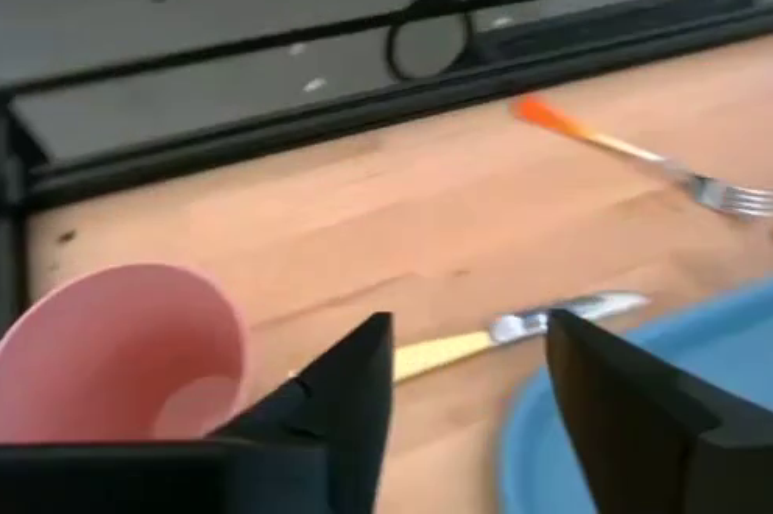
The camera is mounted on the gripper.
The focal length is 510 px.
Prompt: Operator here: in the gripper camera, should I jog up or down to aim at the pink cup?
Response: down

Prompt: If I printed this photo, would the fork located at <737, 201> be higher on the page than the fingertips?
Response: yes

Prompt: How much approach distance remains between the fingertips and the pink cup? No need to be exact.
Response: 0.08 m

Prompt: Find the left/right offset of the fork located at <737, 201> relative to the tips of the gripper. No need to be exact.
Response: right 0.21 m

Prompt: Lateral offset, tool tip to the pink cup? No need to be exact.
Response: left 0.14 m

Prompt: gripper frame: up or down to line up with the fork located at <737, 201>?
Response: down

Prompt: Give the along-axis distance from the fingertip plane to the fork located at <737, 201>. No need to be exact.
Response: 0.24 m

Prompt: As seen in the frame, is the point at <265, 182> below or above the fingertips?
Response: above

